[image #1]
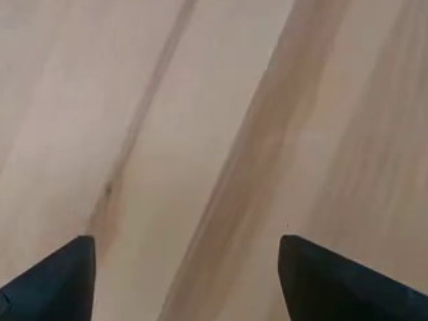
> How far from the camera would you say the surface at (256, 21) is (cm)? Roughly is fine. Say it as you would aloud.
Twenty centimetres
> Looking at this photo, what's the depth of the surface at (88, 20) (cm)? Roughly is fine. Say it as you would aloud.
Nineteen centimetres
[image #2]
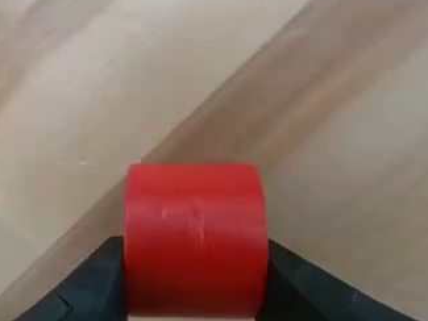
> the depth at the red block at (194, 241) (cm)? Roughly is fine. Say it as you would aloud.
Nine centimetres
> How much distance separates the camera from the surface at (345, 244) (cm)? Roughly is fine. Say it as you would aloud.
Thirteen centimetres
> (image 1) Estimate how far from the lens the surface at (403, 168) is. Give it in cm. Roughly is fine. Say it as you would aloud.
Twenty-two centimetres
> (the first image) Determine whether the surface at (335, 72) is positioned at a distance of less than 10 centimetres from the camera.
No
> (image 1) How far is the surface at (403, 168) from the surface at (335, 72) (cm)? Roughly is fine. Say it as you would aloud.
Six centimetres
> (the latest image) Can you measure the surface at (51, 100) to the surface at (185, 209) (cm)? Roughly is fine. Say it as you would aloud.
Five centimetres
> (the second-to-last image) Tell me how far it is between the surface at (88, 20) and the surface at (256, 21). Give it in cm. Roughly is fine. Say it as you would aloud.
Eight centimetres
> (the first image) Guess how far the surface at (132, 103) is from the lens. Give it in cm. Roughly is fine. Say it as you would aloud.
Nineteen centimetres
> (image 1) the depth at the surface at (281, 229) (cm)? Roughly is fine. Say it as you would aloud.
Twenty-one centimetres
